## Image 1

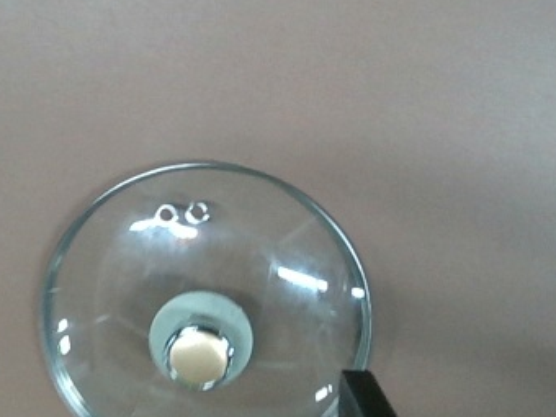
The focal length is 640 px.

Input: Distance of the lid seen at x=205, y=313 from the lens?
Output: Roughly 42.8cm.
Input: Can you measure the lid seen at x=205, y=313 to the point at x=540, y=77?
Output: Roughly 27.6cm.
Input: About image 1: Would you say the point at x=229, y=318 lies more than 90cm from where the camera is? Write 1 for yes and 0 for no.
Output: 0
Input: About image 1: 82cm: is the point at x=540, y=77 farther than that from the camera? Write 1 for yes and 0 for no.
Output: 0
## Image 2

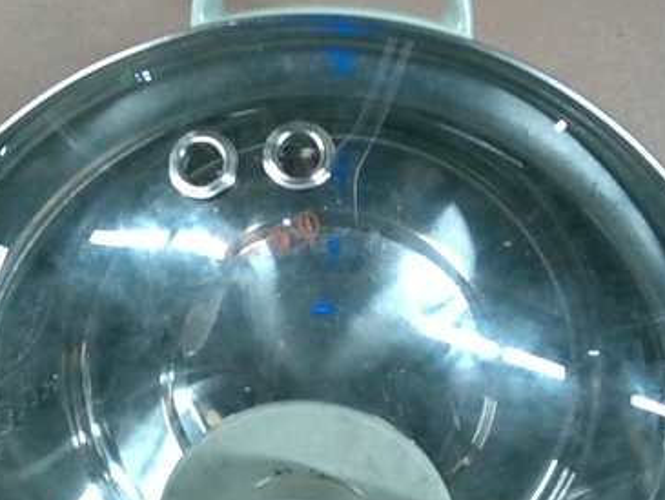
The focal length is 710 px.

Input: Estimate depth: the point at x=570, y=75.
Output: Roughly 29.5cm.
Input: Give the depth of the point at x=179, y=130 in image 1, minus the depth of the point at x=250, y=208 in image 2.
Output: 24.3cm.
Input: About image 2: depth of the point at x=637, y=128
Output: Roughly 29.7cm.
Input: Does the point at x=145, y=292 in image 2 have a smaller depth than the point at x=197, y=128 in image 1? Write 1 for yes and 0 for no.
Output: 1
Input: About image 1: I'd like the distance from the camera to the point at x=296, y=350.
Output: Roughly 47.5cm.
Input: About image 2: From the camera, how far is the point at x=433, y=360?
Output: Roughly 19.8cm.
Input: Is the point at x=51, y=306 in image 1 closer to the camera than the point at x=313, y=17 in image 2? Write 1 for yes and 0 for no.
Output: 0
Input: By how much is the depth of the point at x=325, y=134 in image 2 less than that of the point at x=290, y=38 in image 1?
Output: 24.3cm.
